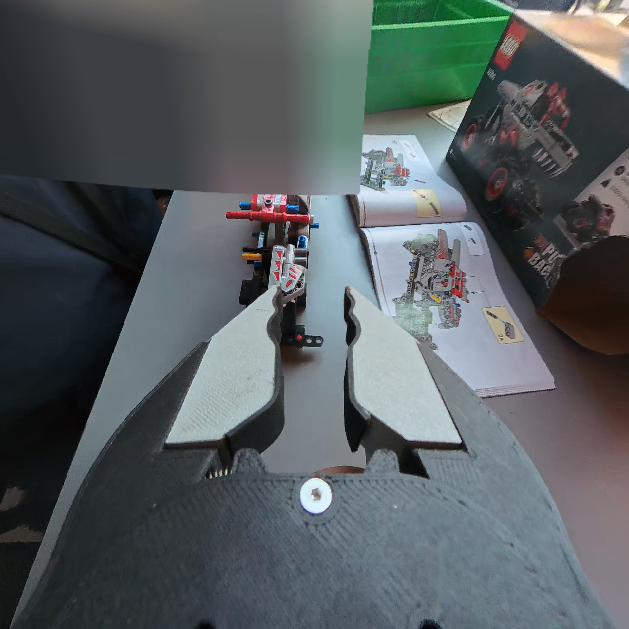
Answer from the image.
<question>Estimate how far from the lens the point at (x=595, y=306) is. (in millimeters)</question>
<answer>I'd estimate 254 mm.</answer>
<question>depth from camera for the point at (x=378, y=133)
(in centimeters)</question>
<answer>Close to 40.6 cm.</answer>
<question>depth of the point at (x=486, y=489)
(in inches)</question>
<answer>That's 2.1 in.</answer>
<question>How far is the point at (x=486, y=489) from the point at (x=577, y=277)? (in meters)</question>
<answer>About 0.277 m, straight-line.</answer>
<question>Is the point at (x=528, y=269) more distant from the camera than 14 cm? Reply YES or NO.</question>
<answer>YES.</answer>
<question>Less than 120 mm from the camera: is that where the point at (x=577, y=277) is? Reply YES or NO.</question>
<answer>NO.</answer>
